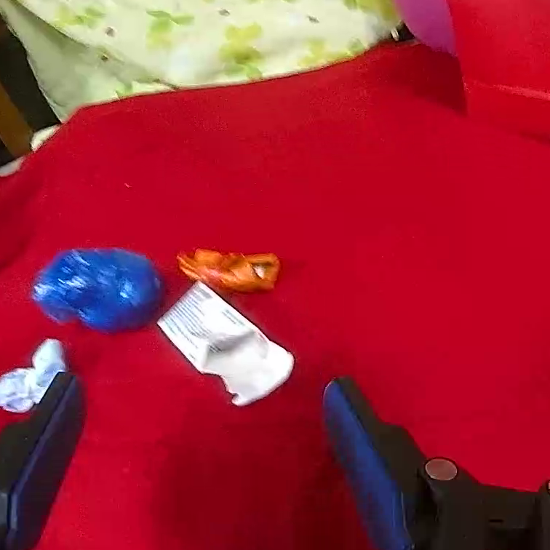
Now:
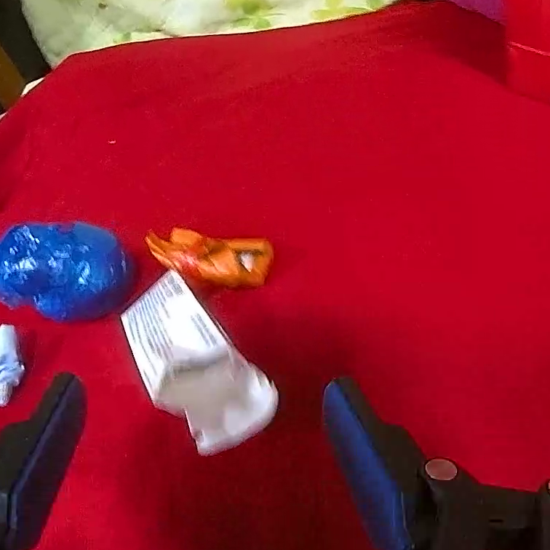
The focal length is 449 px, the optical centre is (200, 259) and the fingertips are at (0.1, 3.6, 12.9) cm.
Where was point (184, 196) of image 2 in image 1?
[201, 225]
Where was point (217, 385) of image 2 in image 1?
[249, 359]
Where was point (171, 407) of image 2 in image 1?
[212, 374]
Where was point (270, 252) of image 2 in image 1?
[278, 265]
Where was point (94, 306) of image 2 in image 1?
[133, 317]
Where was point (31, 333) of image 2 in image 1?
[74, 345]
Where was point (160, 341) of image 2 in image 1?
[200, 331]
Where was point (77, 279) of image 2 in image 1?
[119, 293]
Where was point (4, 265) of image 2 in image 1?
[59, 282]
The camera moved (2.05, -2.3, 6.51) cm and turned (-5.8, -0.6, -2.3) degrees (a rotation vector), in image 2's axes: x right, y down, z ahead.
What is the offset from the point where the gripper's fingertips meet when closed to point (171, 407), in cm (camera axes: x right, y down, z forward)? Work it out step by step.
Match in image 1: (212, 374)
Lens distortion: small
With the camera's turn undone = (212, 374) rotated by (5.8, 0.6, 2.3) degrees = (213, 327)
Parallax in y = 327 - 407 = -80 px
Pixels from centre = 327 - 259 = 68 px
Depth = (focal length · move down - pixels from centre · move ahead) / parallax = (449 · (-2.3) - 68 · 6.51) / (-80) = (-1032.7 - 442.68) / (-80) = -1475.38 / (-80) = 18.4 cm
Right of the camera ≈ -1.2 cm
Down from the camera ≈ 6.3 cm
From the fingertips = (right, down, depth) - fingertips = (-1.2, 6.3, 18.4) - (0.1, 3.6, 12.9) = (-1.3, 2.7, 5.5) cm
Between the fingers? no
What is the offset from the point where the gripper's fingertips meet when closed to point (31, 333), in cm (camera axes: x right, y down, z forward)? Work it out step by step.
Match in image 1: (74, 345)
Lens distortion: too large to triangulate
Depth by eye ≈ 33.9 cm
Right of the camera ≈ -13.5 cm
Down from the camera ≈ 5.9 cm
From the fingertips = (right, down, depth) - fingertips = (-13.5, 5.9, 33.9) - (0.1, 3.6, 12.9) = (-13.6, 2.3, 21.0) cm
Between the fingers? no
